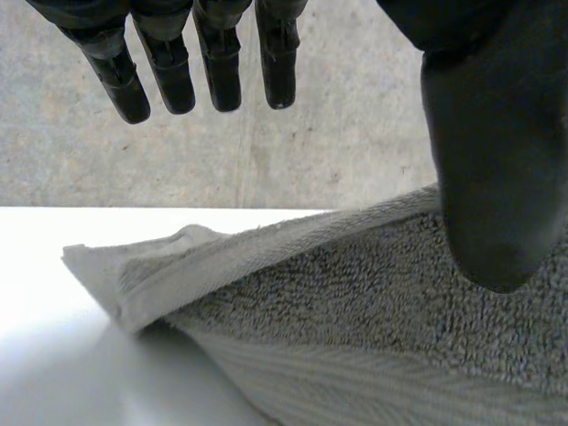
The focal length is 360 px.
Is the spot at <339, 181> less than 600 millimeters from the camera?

no

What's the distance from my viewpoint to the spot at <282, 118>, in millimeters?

704 millimeters

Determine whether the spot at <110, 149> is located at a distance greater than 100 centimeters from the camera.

no

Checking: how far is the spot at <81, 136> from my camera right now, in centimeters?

55.9 centimeters

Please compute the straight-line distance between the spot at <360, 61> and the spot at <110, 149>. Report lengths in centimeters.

52.0 centimeters

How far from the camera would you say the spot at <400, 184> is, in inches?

34.8 inches

